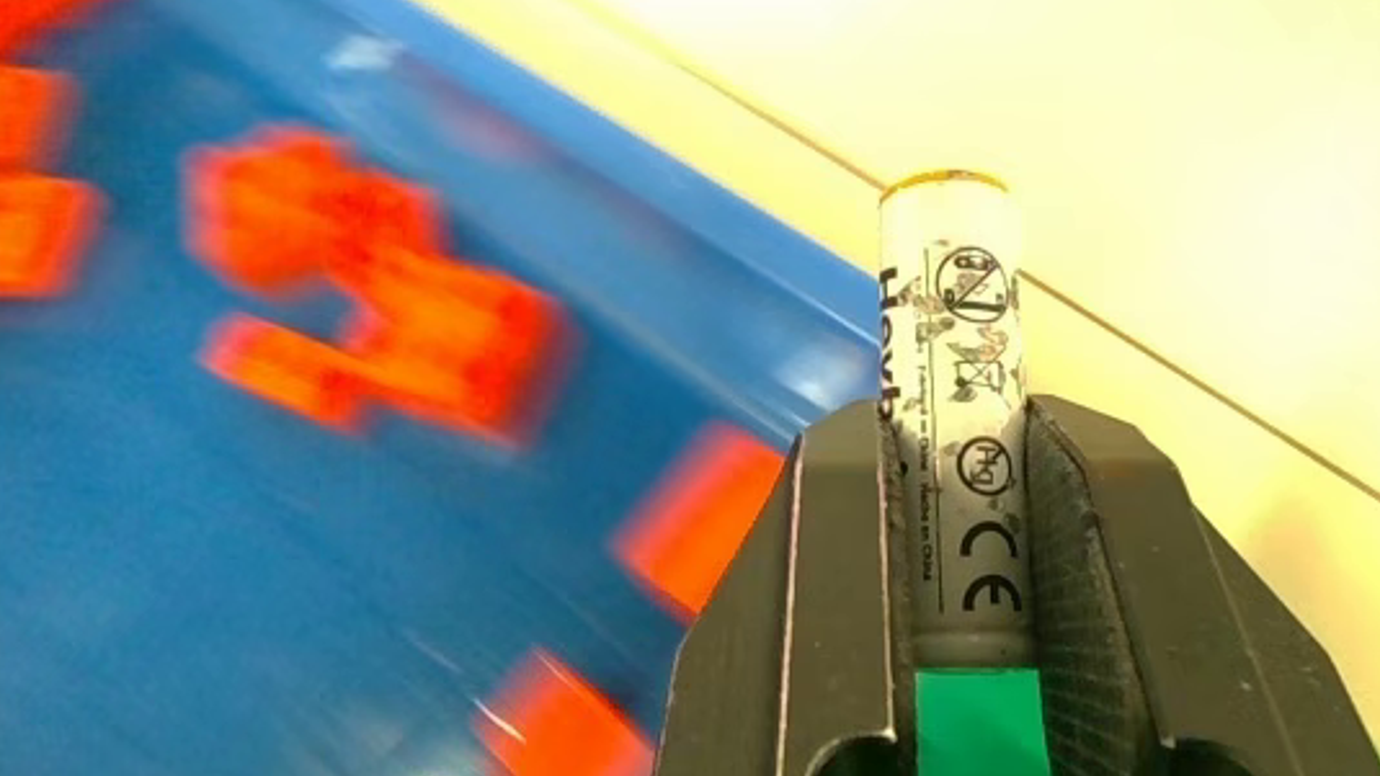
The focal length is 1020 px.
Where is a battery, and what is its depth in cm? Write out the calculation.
Pixel: (950, 230)
Opposite edges: (947, 171), (959, 668)
Size in the image = sqrt((959 - 947)^2 + (668 - 171)^2) = 497 px
Real size: about 4.8 cm
Depth = focal length * real size / size in the image = 1020 * 4.8 / 497 = 9.9 cm
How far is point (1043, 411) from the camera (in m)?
0.09
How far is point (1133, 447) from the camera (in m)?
0.08
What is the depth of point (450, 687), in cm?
19.2
